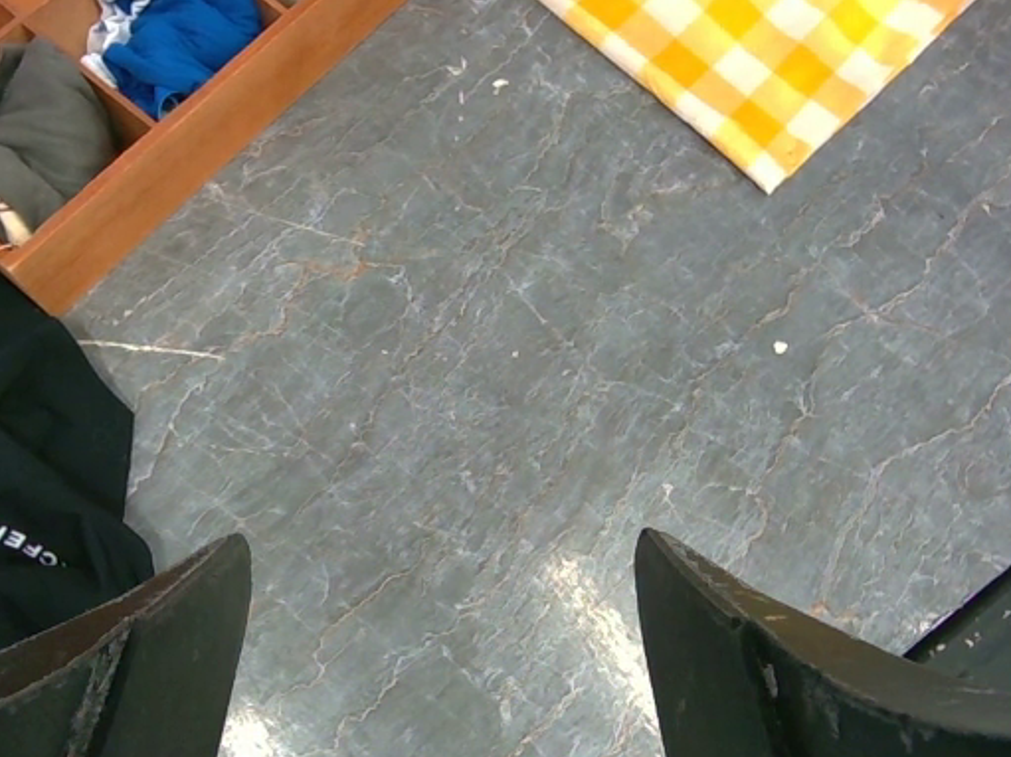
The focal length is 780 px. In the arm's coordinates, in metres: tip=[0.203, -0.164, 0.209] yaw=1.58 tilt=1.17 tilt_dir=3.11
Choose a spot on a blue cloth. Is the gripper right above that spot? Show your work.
Blue cloth: at (198, 20)
Where the gripper would land: (409, 624)
Error right in the picture: about -0.100 m
Error up in the picture: about 0.264 m
Picture right, in the arm's axes = (cos(yaw), sin(yaw)) = (cos(1.58), sin(1.58)) = (-0.009, 1.000)
Picture up, in the arm's axes = (-sin(yaw), cos(yaw)) = (-1.000, -0.009)
Move = error right * picture right + error up * picture up = -0.100 * (-0.009, 1.000) + 0.264 * (-1.000, -0.009) = (-0.263, -0.102) m
New position = tip + move = (0.203, -0.164) + (-0.263, -0.102) = (-0.060, -0.266) m
Distance to move = sqrt((-0.263)^2 + (-0.102)^2) = 0.282 m
Lined up (within 0.02 m)? 0.282 >= 0.02, so no
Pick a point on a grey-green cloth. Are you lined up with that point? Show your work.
Grey-green cloth: at (32, 139)
Where the gripper would land: (409, 624)
Error right in the picture: about -0.166 m
Error up in the picture: about 0.202 m
Picture right, in the arm's axes = (cos(yaw), sin(yaw)) = (cos(1.58), sin(1.58)) = (-0.009, 1.000)
Picture up, in the arm's axes = (-sin(yaw), cos(yaw)) = (-1.000, -0.009)
Move = error right * picture right + error up * picture up = -0.166 * (-0.009, 1.000) + 0.202 * (-1.000, -0.009) = (-0.201, -0.168) m
New position = tip + move = (0.203, -0.164) + (-0.201, -0.168) = (0.002, -0.332) m
Distance to move = sqrt((-0.201)^2 + (-0.168)^2) = 0.262 m
Lined up (within 0.02 m)? 0.262 >= 0.02, so no
